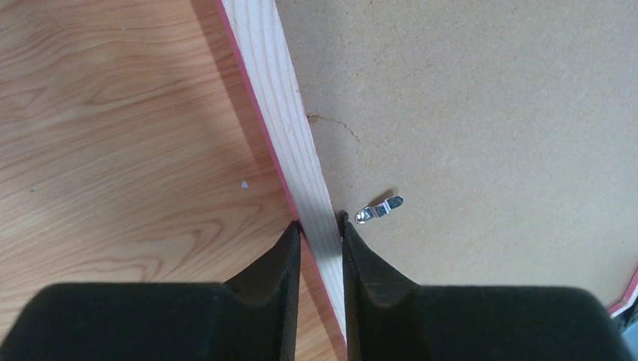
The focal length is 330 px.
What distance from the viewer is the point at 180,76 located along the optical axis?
0.105 meters

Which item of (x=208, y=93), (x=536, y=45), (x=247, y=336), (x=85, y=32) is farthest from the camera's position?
(x=536, y=45)

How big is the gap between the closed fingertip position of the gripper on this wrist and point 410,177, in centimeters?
5.0

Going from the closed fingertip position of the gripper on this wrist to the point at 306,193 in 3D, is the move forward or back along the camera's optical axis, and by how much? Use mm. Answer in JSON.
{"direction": "back", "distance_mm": 18}

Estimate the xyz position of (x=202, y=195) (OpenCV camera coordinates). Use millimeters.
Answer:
(-48, 5, 128)

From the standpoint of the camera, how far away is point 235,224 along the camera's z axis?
0.460 feet

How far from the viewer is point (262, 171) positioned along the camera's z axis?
133 millimetres

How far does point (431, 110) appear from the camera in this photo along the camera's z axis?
147mm

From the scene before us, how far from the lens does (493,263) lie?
0.775ft

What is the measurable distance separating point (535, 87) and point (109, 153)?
0.197 meters

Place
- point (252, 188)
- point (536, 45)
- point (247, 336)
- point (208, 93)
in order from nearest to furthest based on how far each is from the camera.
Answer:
point (247, 336) → point (208, 93) → point (252, 188) → point (536, 45)

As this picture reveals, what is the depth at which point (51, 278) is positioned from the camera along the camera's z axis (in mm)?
120

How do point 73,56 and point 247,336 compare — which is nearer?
point 247,336

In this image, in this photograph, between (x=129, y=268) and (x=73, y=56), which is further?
(x=129, y=268)

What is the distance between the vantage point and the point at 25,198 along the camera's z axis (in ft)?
0.343

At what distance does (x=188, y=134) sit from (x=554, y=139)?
207 mm

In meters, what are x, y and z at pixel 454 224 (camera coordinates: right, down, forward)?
(0.079, 0.025, 0.196)

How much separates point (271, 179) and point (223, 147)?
24 millimetres

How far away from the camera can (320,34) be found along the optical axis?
113 mm

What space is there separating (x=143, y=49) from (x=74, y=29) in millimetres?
17

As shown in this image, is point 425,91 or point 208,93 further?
point 425,91

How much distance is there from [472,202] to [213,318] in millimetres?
188

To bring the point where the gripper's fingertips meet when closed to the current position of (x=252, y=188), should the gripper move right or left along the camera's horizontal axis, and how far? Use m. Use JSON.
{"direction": "left", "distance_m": 0.029}

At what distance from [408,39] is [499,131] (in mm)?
82

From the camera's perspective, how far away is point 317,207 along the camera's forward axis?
13.6cm

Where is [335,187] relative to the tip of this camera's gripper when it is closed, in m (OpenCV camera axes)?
(0.005, -0.017, -0.005)

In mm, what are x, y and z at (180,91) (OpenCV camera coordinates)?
(-48, -31, 107)
